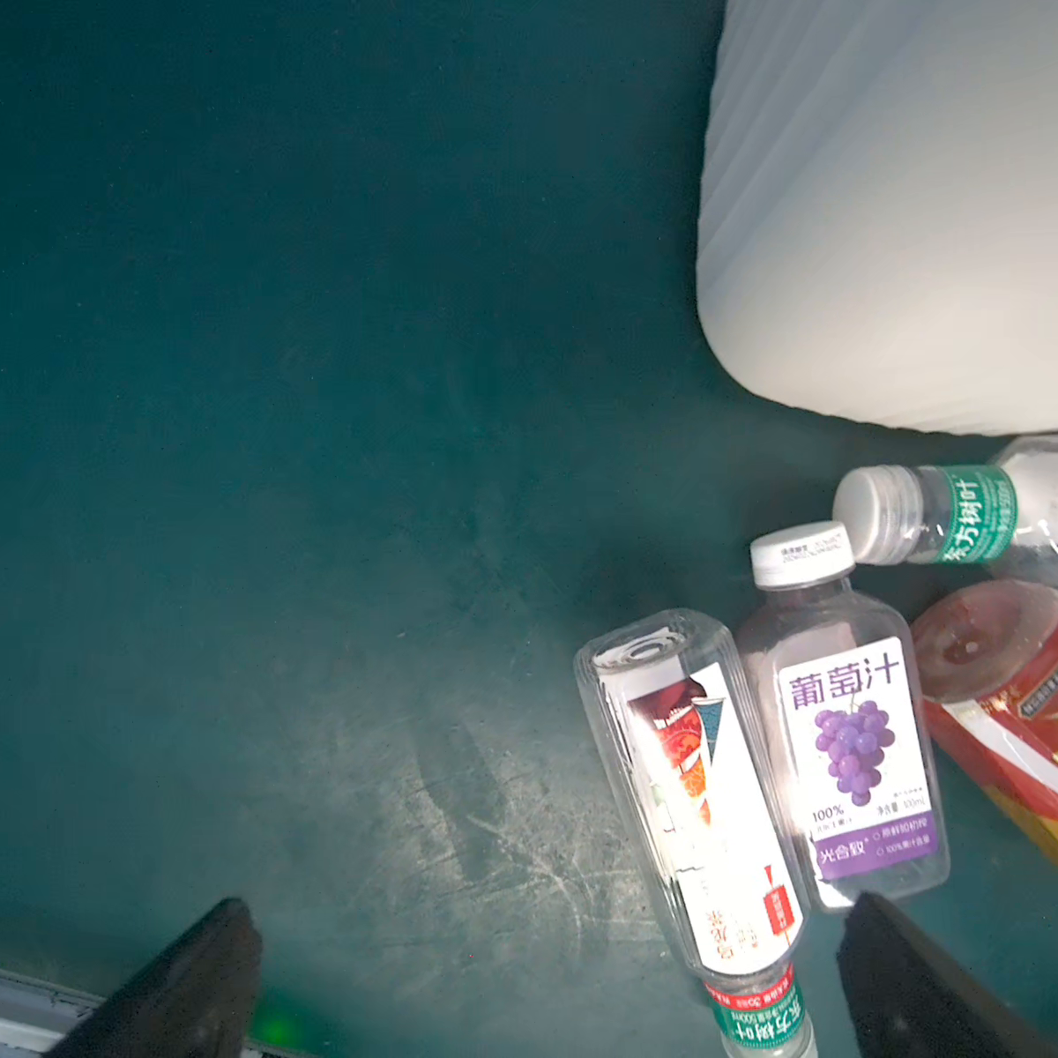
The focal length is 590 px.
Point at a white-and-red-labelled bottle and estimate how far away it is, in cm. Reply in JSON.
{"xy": [692, 806], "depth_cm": 21.9}
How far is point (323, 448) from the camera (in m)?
0.258
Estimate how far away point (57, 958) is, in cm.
26.7
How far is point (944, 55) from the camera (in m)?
0.109
